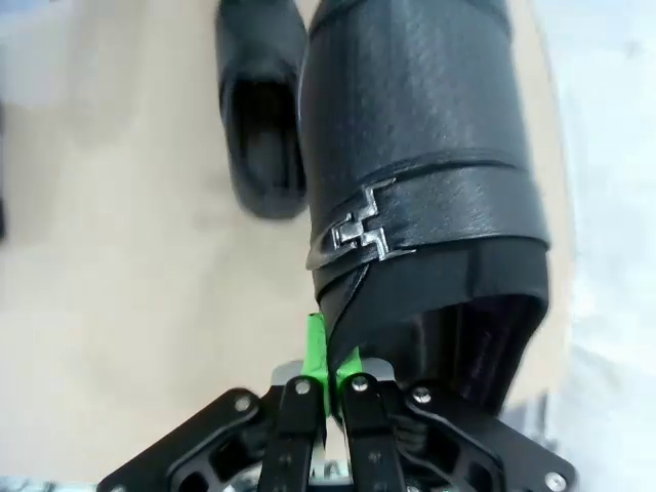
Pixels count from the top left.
Range to point (97, 234)?
a. 9.0 centimeters
b. 31.4 centimeters
c. 16.8 centimeters
d. 58.7 centimeters
=> b.
Range to point (436, 403)?
a. 16.7 centimeters
b. 9.3 centimeters
=> b.
Range to point (637, 299)?
a. 94.9 centimeters
b. 170.6 centimeters
c. 52.8 centimeters
=> a.
